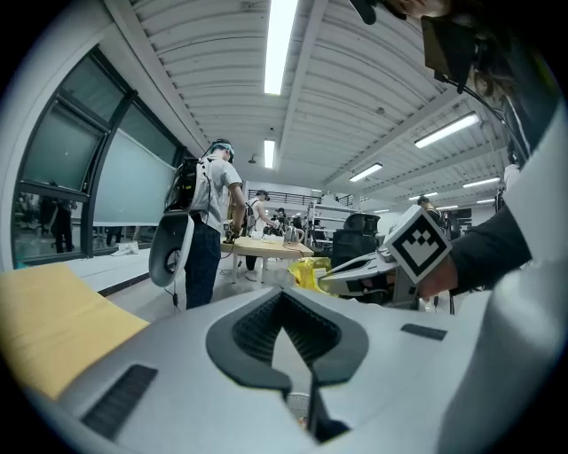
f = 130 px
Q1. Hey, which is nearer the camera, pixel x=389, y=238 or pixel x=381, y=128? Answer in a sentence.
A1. Of pixel x=389, y=238 and pixel x=381, y=128, the lower depth value goes to pixel x=389, y=238.

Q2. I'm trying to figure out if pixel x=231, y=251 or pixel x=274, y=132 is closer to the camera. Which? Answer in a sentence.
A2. Between pixel x=231, y=251 and pixel x=274, y=132, the one that comes first in depth is pixel x=231, y=251.

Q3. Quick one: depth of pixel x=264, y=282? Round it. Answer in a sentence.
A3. The distance between the lens and pixel x=264, y=282 is 2.1 meters.

